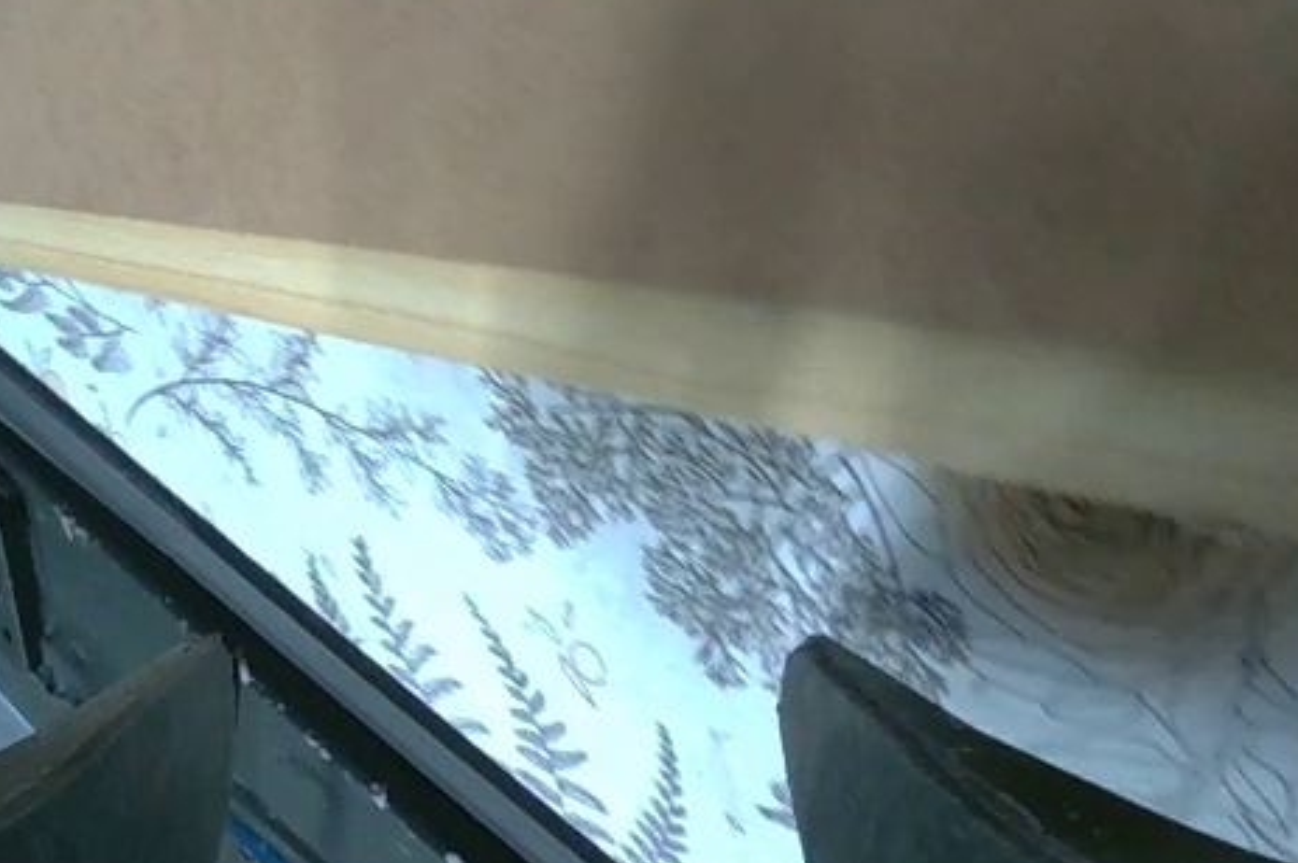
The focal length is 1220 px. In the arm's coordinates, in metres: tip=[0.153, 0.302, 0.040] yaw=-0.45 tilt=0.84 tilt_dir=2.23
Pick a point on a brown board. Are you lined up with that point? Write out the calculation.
Brown board: at (1100, 163)
Going straight down, the gripper lands at: (680, 557)
Error right in the image ≈ 0.048 m
Error up in the image ≈ 0.066 m
Image right, in the arm's axes = (cos(yaw), sin(yaw)) = (cos(-0.45), sin(-0.45)) = (0.900, -0.435)
Image up, in the arm's axes = (-sin(yaw), cos(yaw)) = (0.435, 0.900)
Move = error right × image right + error up × image up = 0.048 × (0.900, -0.435) + 0.066 × (0.435, 0.900) = (0.072, 0.039) m
Target = tip + move = (0.153, 0.302) + (0.072, 0.039) = (0.225, 0.341) m
Distance to move = √(0.072² + 0.039²) = 0.082 m
Lined up (within 0.02 m)? 0.082 ≥ 0.02, so no
